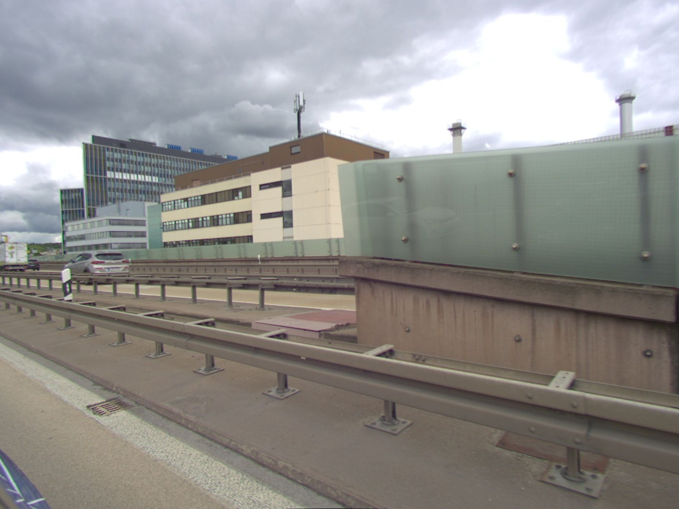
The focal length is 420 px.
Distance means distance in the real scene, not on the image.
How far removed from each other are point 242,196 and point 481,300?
242 feet

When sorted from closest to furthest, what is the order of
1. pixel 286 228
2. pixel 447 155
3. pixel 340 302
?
pixel 447 155, pixel 340 302, pixel 286 228

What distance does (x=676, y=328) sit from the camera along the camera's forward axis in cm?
290

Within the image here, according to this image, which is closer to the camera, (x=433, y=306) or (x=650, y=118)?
(x=650, y=118)

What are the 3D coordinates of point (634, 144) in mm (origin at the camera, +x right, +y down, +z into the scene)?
(2096, -762, 3020)

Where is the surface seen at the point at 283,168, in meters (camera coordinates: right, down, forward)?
(-7.57, -11.29, 57.04)

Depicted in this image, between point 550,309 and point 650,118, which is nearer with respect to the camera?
point 550,309

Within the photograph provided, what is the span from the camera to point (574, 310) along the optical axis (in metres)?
3.29

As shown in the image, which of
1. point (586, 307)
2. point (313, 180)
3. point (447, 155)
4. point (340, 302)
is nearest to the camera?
point (586, 307)

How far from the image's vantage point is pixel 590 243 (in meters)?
3.31

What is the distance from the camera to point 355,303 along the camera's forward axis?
30.1 ft

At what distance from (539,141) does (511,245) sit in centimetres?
85

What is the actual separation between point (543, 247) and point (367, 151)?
2.01 meters

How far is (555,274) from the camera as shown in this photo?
3.23m

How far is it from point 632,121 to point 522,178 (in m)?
1.15

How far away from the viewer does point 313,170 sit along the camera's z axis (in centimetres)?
5357

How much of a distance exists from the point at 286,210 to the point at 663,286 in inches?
2177

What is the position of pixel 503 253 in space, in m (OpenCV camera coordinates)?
(1.43, -0.01, 3.72)

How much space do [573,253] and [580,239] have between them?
114mm

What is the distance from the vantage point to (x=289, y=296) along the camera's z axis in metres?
11.0

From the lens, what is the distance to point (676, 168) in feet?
9.40

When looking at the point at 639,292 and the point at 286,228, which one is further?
the point at 286,228

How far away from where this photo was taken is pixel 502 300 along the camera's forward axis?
360 centimetres
